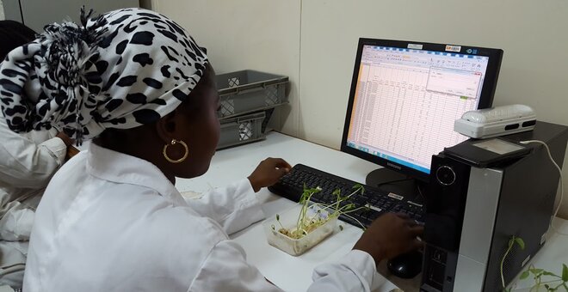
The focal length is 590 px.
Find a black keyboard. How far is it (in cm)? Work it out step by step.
Position in the image: (346, 188)
Opposite edges: (280, 179), (423, 214)
Span in the image = √((423 − 280)² + (214 − 179)²) = 147 px
Real span ≈ 40.2 cm
Distance from the camera = focal length × real span / span in the image = 590 × 40.2 / 147 = 161.3 cm
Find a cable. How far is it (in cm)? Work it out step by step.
Position in the image: (560, 179)
Opposite edges: (541, 141), (564, 234)
Span in the image = √((564 − 541)² + (234 − 141)²) = 96 px
Real span ≈ 25.0 cm
Distance from the camera = focal length × real span / span in the image = 590 × 25.0 / 96 = 153.6 cm
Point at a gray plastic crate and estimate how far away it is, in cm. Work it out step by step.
Position in the image: (250, 92)
Opposite edges: (219, 95), (285, 87)
Span in the image = √((285 − 219)² + (95 − 87)²) = 66 px
Real span ≈ 23.8 cm
Distance from the camera = focal length × real span / span in the image = 590 × 23.8 / 66 = 212.8 cm
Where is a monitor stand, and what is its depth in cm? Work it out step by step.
Position in the image: (395, 183)
Opposite edges: (368, 173), (422, 199)
Span in the image = √((422 − 368)² + (199 − 173)²) = 60 px
Real span ≈ 17.8 cm
Distance from the camera = focal length × real span / span in the image = 590 × 17.8 / 60 = 175.0 cm
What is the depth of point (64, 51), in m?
1.063
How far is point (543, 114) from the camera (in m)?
1.556
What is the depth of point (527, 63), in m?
1.550
